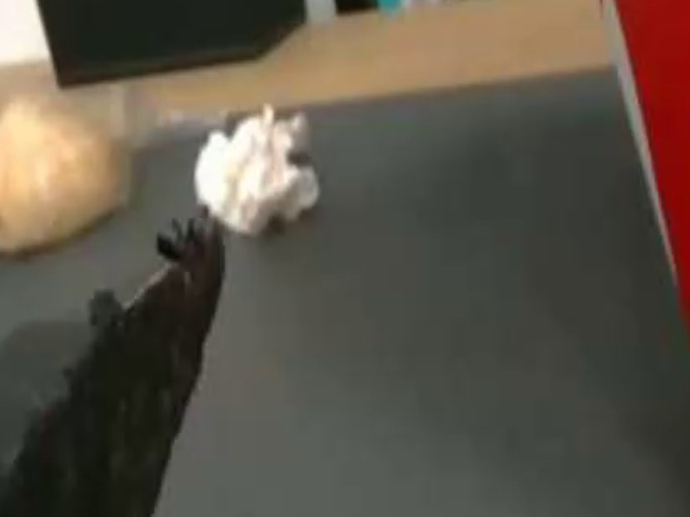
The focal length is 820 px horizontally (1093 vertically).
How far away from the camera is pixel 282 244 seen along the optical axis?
41.8cm

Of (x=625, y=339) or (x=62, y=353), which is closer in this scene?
(x=62, y=353)

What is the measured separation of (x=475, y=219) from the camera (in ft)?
1.291

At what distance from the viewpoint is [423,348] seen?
0.319m

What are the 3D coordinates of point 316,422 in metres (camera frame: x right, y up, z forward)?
(-0.009, -0.044, 0.300)

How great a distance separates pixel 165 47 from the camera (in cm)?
76.2

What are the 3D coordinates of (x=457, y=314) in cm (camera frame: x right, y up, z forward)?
(4.6, -1.7, 33.0)

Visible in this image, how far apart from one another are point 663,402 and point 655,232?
102 mm

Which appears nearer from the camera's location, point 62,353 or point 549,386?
point 62,353

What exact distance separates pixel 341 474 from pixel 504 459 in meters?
0.054

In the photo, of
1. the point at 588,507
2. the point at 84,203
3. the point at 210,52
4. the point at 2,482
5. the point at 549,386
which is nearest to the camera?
the point at 2,482

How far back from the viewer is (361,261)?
386mm

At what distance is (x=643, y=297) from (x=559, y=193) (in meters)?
0.092

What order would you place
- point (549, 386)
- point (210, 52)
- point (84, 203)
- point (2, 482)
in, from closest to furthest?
point (2, 482)
point (549, 386)
point (84, 203)
point (210, 52)

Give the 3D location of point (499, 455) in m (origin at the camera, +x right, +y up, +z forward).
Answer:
(0.050, -0.048, 0.260)

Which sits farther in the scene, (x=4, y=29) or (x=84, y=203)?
(x=4, y=29)

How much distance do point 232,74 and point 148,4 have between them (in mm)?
98

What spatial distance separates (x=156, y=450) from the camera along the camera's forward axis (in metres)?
0.108

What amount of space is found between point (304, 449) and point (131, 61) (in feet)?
1.798

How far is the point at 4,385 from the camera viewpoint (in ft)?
0.306

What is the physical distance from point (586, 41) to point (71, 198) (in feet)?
1.153

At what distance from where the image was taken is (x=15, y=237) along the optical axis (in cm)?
46.0

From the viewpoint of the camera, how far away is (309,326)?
351 mm
